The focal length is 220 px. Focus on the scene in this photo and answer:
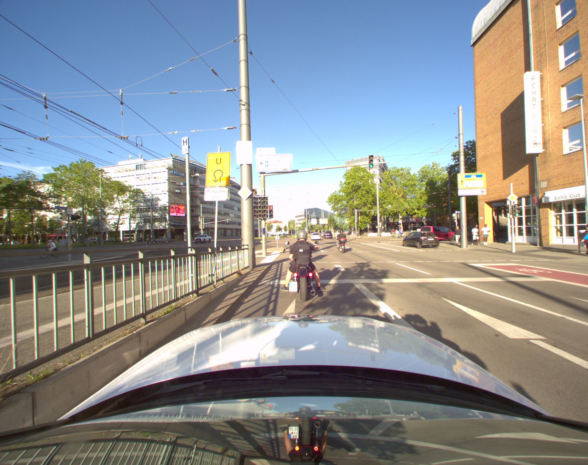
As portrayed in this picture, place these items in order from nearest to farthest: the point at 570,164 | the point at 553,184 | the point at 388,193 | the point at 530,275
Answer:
1. the point at 530,275
2. the point at 570,164
3. the point at 553,184
4. the point at 388,193

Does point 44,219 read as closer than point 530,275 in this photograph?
No

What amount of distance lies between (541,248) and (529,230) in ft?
25.4

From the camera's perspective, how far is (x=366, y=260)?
11647 millimetres

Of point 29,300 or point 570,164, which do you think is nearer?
point 29,300

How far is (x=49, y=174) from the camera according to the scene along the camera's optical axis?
50.1 m

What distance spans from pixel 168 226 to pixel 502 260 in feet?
237

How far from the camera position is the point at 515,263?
10.0 m

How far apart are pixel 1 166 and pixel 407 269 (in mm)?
31346

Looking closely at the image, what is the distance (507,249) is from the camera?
1541cm

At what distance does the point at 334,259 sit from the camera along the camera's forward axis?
12328 mm

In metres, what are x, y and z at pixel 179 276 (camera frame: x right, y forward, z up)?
(-1.97, 3.66, -0.75)

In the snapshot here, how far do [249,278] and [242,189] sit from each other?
11.4 feet

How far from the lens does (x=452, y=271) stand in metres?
8.29

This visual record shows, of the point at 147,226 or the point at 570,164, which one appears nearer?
the point at 570,164

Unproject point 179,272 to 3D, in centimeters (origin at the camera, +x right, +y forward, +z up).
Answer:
(-197, 364, -67)

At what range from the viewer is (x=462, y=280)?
6.71 meters

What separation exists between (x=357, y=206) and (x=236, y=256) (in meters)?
59.8

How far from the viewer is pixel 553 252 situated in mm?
12807

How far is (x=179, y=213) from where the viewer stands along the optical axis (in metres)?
66.4

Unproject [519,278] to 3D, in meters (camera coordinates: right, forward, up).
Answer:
(6.93, 6.90, -1.47)

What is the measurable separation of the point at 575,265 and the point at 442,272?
633 cm

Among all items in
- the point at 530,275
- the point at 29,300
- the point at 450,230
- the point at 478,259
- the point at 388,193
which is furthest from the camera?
the point at 388,193
